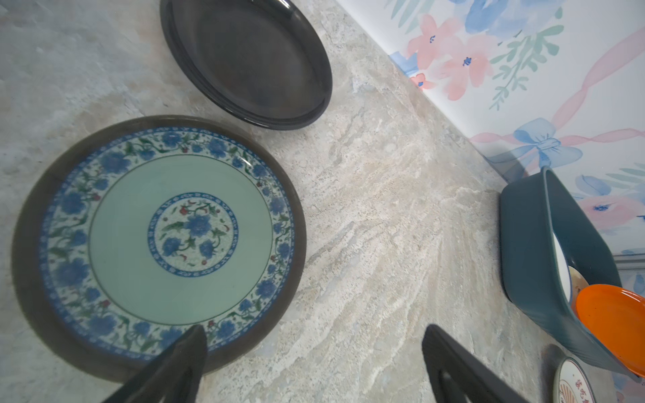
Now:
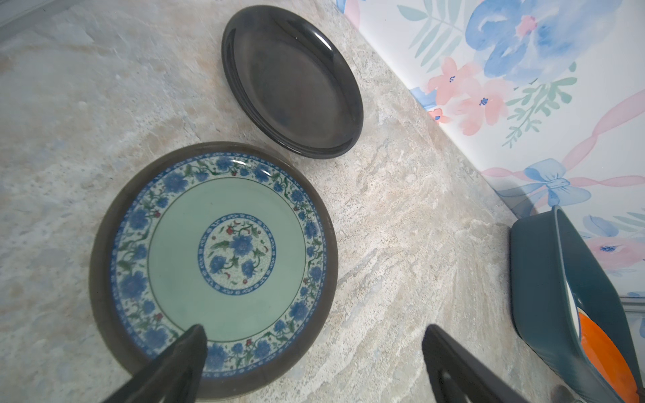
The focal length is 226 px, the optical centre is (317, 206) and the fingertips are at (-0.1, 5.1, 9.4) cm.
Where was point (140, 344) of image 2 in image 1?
[82, 332]
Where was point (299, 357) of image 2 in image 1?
[266, 334]
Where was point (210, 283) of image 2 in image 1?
[164, 266]
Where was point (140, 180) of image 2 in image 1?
[68, 160]
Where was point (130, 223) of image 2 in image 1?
[62, 207]
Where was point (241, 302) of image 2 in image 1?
[201, 284]
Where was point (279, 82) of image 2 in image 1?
[233, 49]
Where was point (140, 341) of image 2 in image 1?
[82, 329]
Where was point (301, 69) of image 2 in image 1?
[259, 33]
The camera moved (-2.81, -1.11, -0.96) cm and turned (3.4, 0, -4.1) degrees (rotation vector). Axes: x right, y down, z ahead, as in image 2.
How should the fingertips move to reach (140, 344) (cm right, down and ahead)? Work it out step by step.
Same point in image 1: (82, 332)
Lens distortion: small
Corrected for the turn = (82, 332) rotated by (-3.4, 0, 4.1) degrees = (65, 332)
Shift in x = 65 - 140 = -75 px
Pixels from centre = 65 - 317 = -252 px
Depth = (focal length * move right - pixels from centre * move ahead) / shift = (226 * (-2.81) - (-252) * (-0.96)) / (-75) = (-635.06 - 241.92) / (-75) = -876.98 / (-75) = 11.7 cm
Right of the camera ≈ -9.2 cm
Down from the camera ≈ 6.7 cm
Offset = (right, down, depth) - fingertips = (-9.2, 6.7, 11.7) - (-0.1, 5.1, 9.4) = (-9.1, 1.6, 2.3) cm
Between the fingers? no
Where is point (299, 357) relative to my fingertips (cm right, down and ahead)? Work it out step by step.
Same point in image 1: (266, 334)
Lens distortion: small
Corrected for the turn = (266, 334) rotated by (-3.4, 0, 4.1) degrees = (254, 348)
Shift in x = 254 - 299 = -45 px
Pixels from centre = 254 - 317 = -63 px
Depth = (focal length * move right - pixels from centre * move ahead) / shift = (226 * (-2.81) - (-63) * (-0.96)) / (-45) = (-635.06 - 60.48) / (-45) = -695.54 / (-45) = 15.5 cm
Right of the camera ≈ -1.2 cm
Down from the camera ≈ 9.7 cm
Offset = (right, down, depth) - fingertips = (-1.2, 9.7, 15.5) - (-0.1, 5.1, 9.4) = (-1.1, 4.6, 6.1) cm
Between the fingers? no
